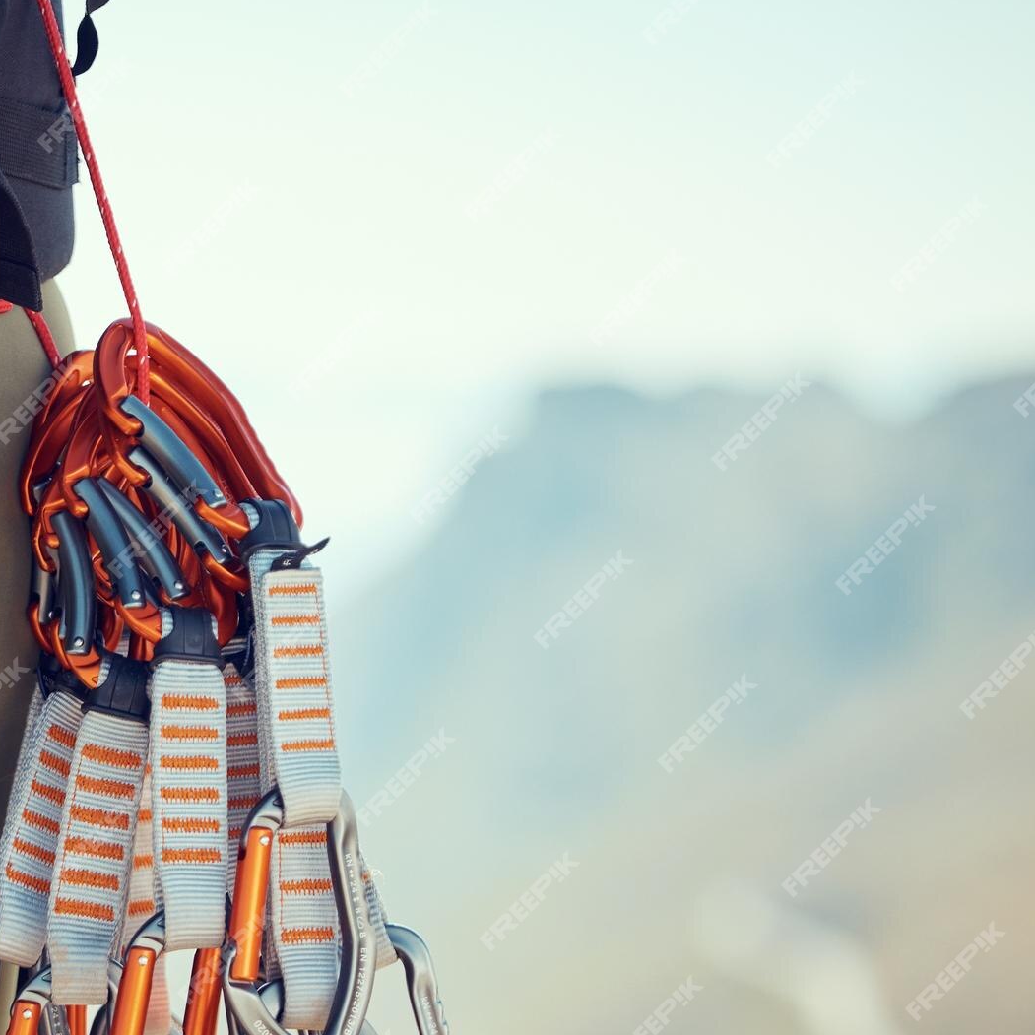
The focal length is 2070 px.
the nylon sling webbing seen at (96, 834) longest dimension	13 cm
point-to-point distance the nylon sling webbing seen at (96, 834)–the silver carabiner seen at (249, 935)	7 cm
